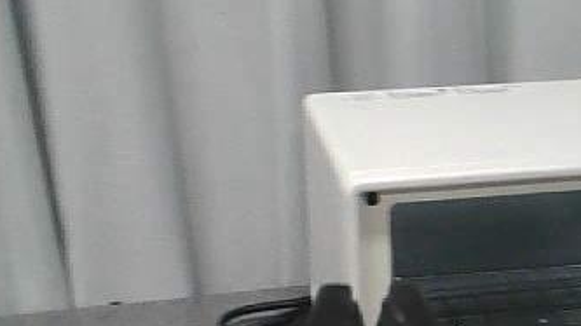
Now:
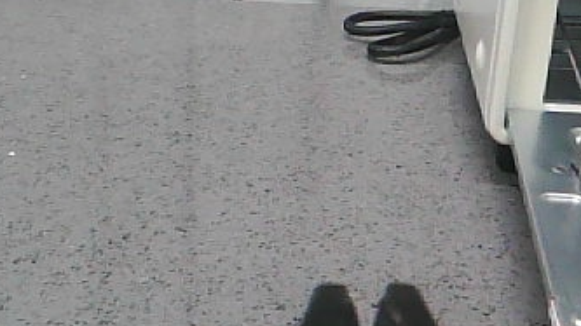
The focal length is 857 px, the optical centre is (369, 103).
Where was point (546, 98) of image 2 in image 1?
out of view
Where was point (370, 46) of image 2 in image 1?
out of view
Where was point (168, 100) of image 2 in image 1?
out of view
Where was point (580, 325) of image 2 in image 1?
out of view
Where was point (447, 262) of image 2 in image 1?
out of view
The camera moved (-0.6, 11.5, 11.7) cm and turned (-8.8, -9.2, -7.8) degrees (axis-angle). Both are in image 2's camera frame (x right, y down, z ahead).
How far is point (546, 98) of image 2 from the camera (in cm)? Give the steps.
Same point in image 1: out of view, so can't triangulate
Depth ~ 42.5 cm
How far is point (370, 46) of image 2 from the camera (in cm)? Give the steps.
Same point in image 1: out of view, so can't triangulate
Depth ~ 59.5 cm
